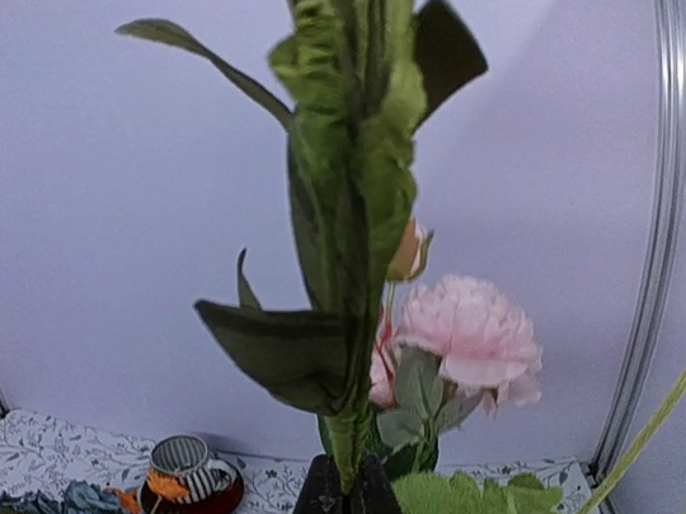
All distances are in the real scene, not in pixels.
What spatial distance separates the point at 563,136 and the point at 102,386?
2.627ft

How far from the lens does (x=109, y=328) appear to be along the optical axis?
0.610m

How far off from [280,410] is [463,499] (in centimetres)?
51.9

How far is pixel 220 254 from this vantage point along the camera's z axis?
0.552 m

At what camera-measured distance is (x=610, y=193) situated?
47.1cm

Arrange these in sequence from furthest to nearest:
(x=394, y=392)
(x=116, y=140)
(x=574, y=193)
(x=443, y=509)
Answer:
(x=116, y=140)
(x=574, y=193)
(x=394, y=392)
(x=443, y=509)

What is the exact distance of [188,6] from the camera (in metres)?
0.455

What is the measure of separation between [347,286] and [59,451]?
0.825 meters

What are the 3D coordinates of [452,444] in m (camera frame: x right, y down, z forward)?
(0.168, 0.287, 0.606)

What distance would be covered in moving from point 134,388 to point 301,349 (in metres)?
0.688

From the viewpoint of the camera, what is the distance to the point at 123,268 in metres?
0.575

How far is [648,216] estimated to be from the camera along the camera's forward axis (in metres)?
0.472

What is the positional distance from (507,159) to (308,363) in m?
0.463

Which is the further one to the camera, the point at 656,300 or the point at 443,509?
the point at 656,300

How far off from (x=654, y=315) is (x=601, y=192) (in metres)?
0.190

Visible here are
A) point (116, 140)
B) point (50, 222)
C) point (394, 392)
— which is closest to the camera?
point (394, 392)

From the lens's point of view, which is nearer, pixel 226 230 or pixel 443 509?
pixel 443 509

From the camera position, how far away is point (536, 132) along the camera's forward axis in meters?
0.462

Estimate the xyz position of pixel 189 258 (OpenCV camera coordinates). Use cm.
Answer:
(-20.6, 0.2, 55.8)

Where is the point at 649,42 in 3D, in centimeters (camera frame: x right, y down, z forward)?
(38.9, -26.9, 40.4)

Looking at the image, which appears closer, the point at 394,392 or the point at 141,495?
the point at 394,392

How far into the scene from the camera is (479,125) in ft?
1.537

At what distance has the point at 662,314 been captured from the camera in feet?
1.548
